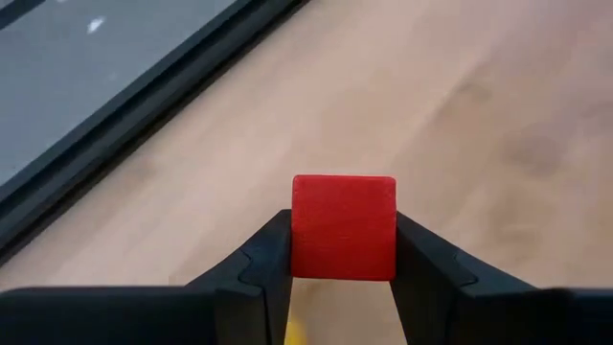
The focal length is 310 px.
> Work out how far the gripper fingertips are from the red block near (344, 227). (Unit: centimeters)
Around 2.4 centimeters to the red block near (344, 227).
